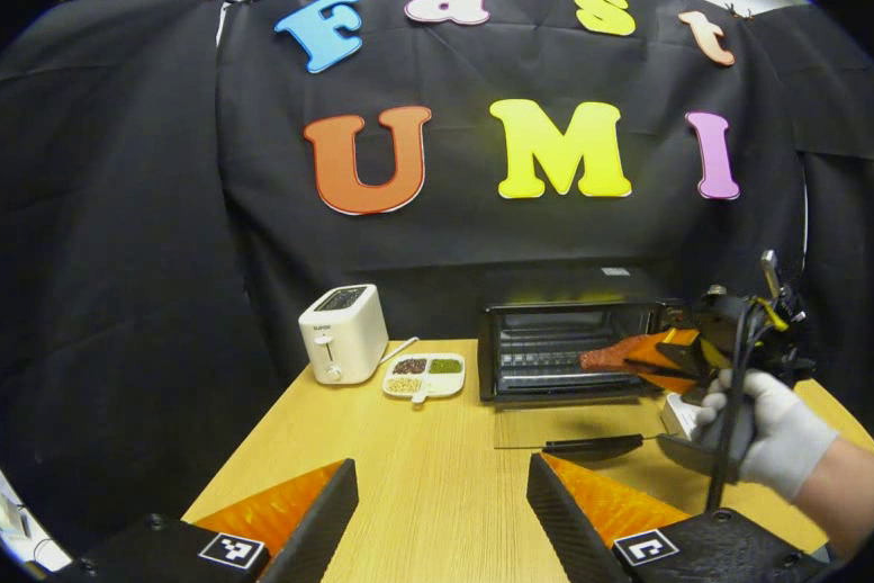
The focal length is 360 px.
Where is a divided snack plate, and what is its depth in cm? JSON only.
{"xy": [426, 375], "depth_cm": 68.0}
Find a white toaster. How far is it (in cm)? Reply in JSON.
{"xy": [341, 324], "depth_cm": 63.5}
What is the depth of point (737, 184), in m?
0.70
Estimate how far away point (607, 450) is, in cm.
41.8
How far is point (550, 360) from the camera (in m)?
0.63
